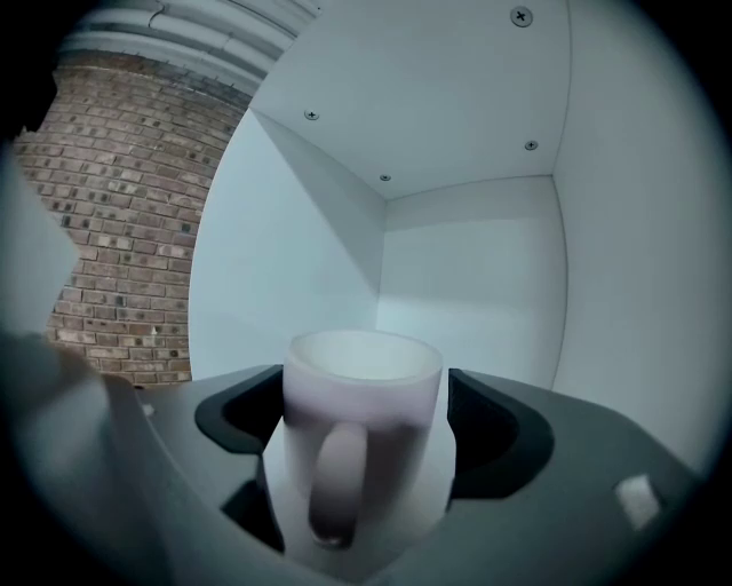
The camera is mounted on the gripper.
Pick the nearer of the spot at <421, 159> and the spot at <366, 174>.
The spot at <421, 159>.
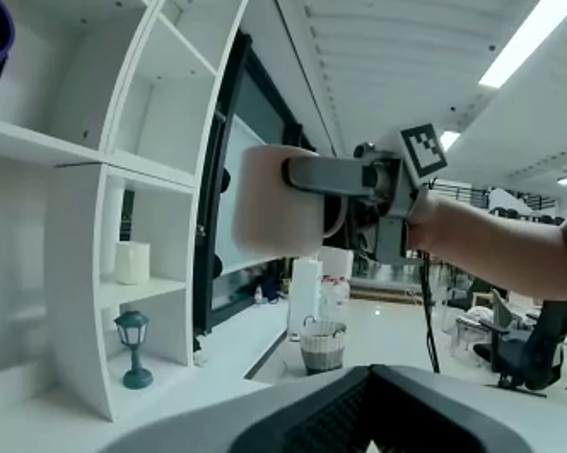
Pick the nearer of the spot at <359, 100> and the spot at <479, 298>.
The spot at <479, 298>.
